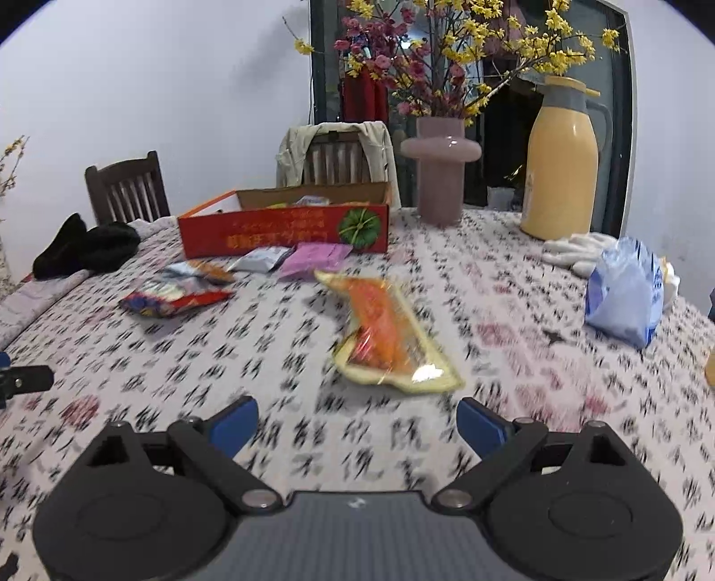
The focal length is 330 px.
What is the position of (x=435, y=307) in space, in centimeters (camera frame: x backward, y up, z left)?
(-31.8, 1.5, -7.4)

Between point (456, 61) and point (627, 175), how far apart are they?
2.367 m

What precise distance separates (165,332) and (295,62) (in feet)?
6.337

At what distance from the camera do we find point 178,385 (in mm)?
227

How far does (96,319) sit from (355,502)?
427 mm

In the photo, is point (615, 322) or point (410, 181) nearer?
point (615, 322)

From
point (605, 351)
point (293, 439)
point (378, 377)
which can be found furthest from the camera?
point (605, 351)

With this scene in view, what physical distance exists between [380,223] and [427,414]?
0.290 meters

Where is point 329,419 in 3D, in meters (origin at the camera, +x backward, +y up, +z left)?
(-0.202, -0.061, 0.019)

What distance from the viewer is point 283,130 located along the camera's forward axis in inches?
65.72

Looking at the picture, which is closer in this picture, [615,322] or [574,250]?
[615,322]

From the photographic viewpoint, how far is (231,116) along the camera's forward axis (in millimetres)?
1549

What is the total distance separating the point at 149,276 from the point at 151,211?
88.7 centimetres

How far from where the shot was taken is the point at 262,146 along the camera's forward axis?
1689 millimetres

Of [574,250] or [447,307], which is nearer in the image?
[447,307]

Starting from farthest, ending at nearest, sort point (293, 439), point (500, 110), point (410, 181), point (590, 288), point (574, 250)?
point (500, 110)
point (410, 181)
point (574, 250)
point (590, 288)
point (293, 439)

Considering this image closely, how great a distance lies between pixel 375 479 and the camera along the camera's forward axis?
0.163 m

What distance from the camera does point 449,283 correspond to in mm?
362

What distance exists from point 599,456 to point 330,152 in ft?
4.753

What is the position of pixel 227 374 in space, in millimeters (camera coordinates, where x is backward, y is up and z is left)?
(-239, -40, 100)

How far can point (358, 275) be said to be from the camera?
0.386 m

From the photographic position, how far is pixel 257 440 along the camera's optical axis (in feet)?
0.611

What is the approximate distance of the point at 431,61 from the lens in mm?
422
